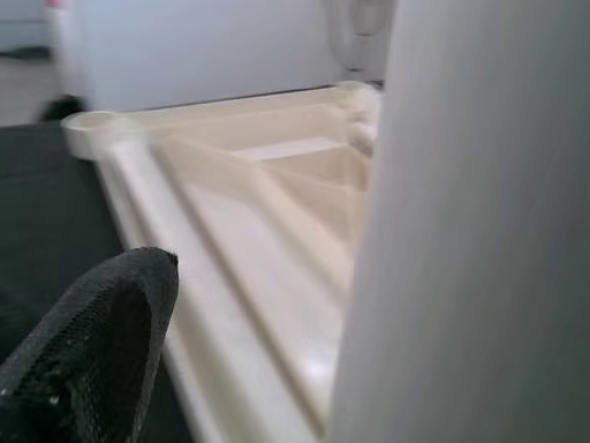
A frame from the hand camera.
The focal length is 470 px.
[request] Please determine how far apart point [257, 434] and point [143, 255] are. Report lengths in cm. Just the number.
[reply] 13.2
[request] How much more distant than point [257, 434] is point [81, 47], in cm? Just the number.
[reply] 74.8
[request] Give me the direct distance from point [81, 47] to point [228, 204]. Report lengths in cm. Just the number.
[reply] 77.7
